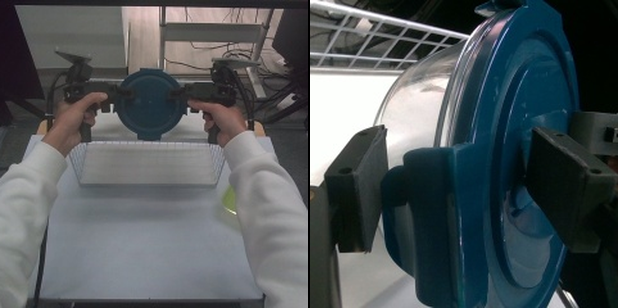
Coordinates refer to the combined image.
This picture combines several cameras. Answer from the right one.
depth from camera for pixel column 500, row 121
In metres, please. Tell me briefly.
The estimated depth of pixel column 500, row 121 from the camera is 0.100 m.

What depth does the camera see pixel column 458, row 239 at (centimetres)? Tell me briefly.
Along the camera's viewing axis, pixel column 458, row 239 is 8.1 cm out.

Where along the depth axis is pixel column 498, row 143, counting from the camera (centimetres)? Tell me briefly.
The camera is separated from pixel column 498, row 143 by 9.8 cm.

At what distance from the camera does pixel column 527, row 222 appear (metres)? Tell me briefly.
From the lens, pixel column 527, row 222 is about 0.138 m away.

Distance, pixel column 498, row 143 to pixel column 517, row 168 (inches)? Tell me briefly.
Pixel column 498, row 143 and pixel column 517, row 168 are 0.9 in apart.

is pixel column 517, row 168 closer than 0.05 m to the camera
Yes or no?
No

